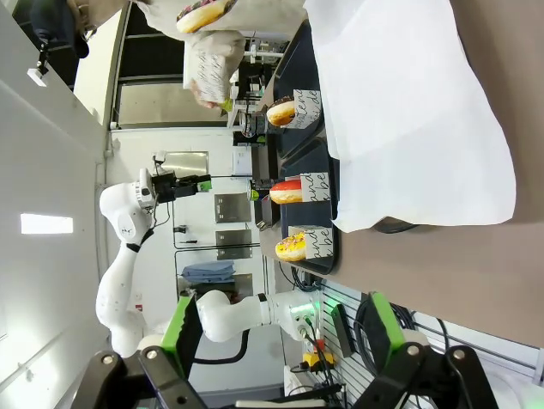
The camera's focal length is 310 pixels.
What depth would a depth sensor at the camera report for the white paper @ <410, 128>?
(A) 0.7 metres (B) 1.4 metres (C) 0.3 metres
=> (C) 0.3 metres
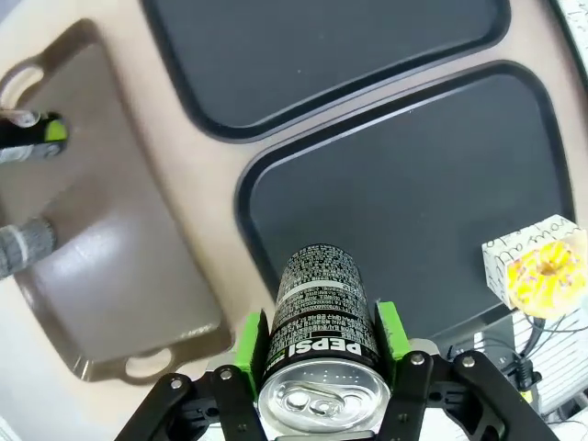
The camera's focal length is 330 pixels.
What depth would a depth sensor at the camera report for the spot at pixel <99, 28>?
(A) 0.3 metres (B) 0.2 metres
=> (A) 0.3 metres
